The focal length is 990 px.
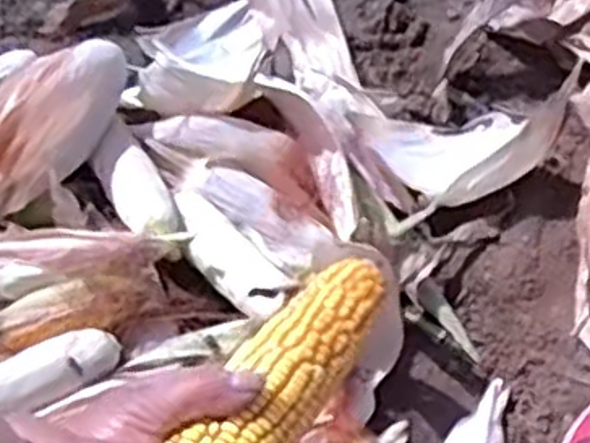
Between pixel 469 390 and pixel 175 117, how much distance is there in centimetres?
42.7

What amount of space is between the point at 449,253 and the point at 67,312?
407 mm

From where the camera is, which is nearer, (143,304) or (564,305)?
(143,304)

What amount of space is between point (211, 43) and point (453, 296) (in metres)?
0.429

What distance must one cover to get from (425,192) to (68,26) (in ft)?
1.537

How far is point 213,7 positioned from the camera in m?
1.248

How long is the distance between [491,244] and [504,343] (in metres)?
0.114

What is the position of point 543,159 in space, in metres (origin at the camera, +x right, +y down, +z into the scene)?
(0.269, -0.066, 1.066)

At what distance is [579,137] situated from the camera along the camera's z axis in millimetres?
1080

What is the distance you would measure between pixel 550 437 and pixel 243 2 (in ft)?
2.093

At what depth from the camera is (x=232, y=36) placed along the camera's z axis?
121.7 centimetres

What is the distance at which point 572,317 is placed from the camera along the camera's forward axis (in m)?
0.996

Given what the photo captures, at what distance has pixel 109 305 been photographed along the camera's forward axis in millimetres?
903

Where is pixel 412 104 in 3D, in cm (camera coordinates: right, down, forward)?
(13.4, -13.1, 113.3)

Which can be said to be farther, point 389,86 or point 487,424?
point 389,86

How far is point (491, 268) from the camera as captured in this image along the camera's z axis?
105.1 cm

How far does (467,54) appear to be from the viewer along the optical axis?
3.704 ft

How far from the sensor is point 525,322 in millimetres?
1018

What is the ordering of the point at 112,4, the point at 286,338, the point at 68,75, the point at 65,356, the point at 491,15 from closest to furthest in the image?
the point at 286,338 → the point at 65,356 → the point at 68,75 → the point at 491,15 → the point at 112,4

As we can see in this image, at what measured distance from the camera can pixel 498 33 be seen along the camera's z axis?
3.907 feet

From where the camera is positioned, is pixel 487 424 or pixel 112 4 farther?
pixel 112 4

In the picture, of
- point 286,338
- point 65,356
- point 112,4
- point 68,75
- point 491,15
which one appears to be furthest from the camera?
point 112,4

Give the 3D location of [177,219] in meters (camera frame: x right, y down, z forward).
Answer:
(-0.118, -0.001, 1.002)
